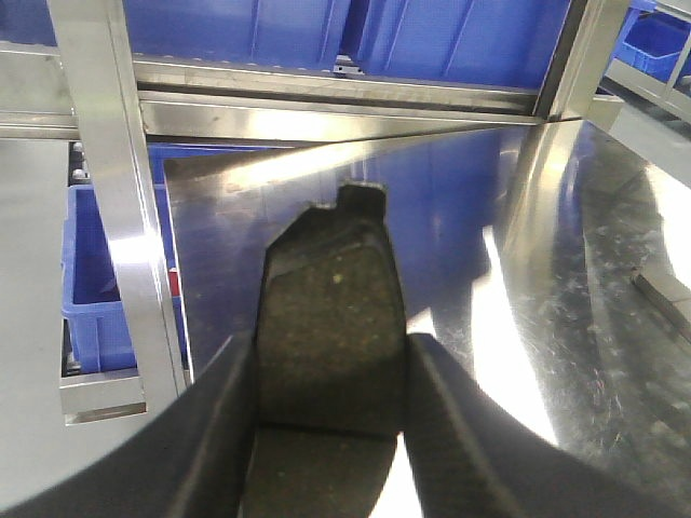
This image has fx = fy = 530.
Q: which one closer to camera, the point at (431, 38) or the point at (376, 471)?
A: point at (376, 471)
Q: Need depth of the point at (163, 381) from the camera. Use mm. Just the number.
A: 828
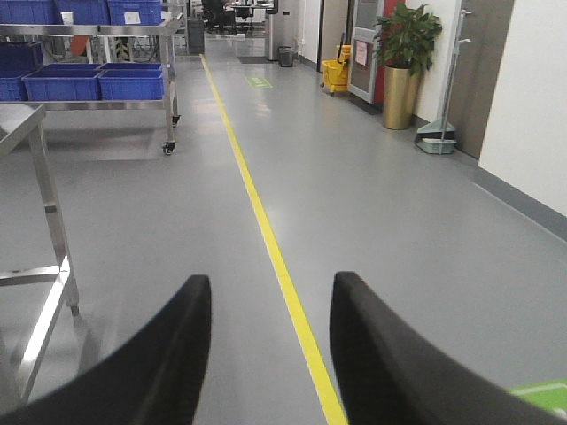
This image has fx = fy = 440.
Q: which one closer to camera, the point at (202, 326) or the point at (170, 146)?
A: point at (202, 326)
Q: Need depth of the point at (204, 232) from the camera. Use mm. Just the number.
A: 2181
